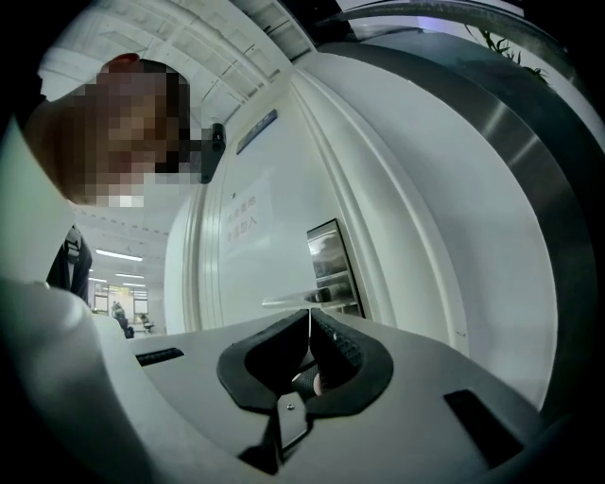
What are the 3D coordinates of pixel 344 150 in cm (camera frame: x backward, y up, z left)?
(-24.1, 17.0, -7.4)

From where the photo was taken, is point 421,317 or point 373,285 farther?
point 373,285

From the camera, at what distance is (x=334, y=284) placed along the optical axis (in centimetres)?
23.5

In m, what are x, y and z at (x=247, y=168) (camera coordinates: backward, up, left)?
(-0.530, 0.294, 0.240)

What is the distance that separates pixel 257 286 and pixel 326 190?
0.29 m

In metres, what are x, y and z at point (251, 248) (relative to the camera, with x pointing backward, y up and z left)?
(-0.398, -0.024, 0.155)

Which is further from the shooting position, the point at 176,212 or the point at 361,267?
the point at 176,212

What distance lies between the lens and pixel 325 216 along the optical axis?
28.3 centimetres

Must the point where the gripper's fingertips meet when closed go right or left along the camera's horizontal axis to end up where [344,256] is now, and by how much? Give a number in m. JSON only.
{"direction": "right", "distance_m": 0.074}

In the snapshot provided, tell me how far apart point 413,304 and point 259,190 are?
0.47 meters

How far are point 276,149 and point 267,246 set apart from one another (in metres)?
0.34

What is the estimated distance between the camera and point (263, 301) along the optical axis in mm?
334

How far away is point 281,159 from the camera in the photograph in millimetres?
411

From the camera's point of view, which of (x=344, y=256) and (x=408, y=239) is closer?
(x=408, y=239)

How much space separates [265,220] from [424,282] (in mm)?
373

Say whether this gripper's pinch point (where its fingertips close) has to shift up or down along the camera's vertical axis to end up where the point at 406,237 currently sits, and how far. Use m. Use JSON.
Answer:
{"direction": "up", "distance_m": 0.056}

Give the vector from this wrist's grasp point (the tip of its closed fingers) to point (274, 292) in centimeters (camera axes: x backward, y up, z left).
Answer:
(-21.2, -7.1, 6.5)

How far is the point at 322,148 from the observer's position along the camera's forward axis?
0.28m

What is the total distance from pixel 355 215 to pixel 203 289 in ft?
2.30

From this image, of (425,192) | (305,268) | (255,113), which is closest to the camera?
(425,192)

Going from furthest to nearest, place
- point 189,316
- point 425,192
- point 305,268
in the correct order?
1. point 189,316
2. point 305,268
3. point 425,192

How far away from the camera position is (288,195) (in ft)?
1.17

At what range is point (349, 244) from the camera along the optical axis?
23.7 centimetres

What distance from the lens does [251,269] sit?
0.38m

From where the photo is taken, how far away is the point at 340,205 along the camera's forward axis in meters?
0.24

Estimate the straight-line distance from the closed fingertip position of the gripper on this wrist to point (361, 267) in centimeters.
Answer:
12.9

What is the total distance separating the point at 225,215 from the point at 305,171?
40.2 centimetres
